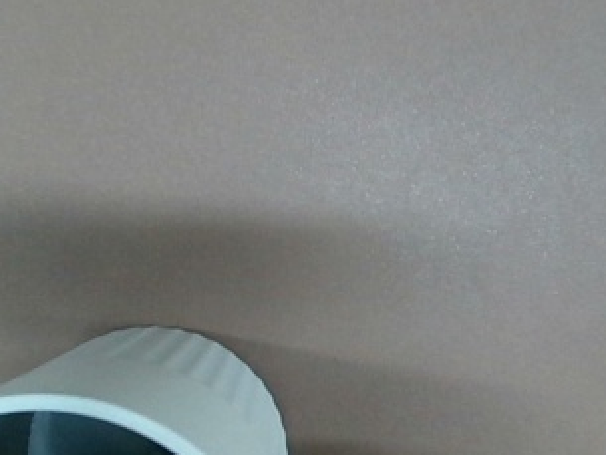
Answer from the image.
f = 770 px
Input: In this picture, how far from the camera is the spot located at (161, 398)? [m] Format: JSON
Output: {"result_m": 0.153}
Input: how far away is the spot at pixel (265, 66) from the camera in this shot
[m] Format: JSON
Output: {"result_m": 0.213}
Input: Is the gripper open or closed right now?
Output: I can't tell, because no gripper fingers can be clearly made out in the photo.
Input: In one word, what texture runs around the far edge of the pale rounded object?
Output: Ridged
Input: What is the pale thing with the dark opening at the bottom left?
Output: A pale, hollow cylindrical object
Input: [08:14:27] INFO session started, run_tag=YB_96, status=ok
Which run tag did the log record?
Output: YB_96
